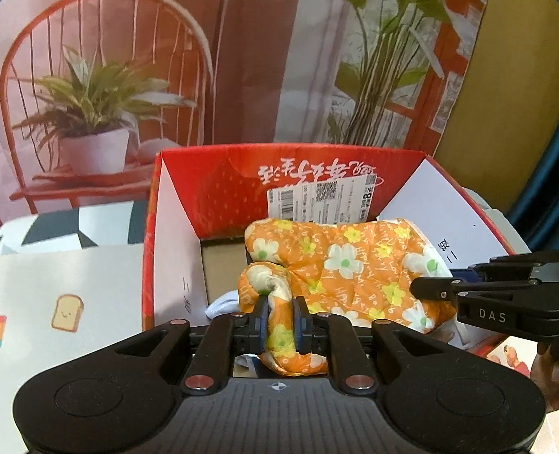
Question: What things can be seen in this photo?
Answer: Red box, orange floral cloth bundle, white label, potted plants, black gripper

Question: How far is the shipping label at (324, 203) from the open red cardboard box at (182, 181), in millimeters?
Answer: 153 mm

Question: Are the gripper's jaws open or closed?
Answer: Open, spread apart

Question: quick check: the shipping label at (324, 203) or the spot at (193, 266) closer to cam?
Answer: the spot at (193, 266)

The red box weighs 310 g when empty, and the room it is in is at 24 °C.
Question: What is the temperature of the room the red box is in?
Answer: 24 °C

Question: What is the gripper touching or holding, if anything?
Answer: It appears to be touching the orange floral bundle inside the box.

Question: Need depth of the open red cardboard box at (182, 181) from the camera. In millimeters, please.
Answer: 239 mm

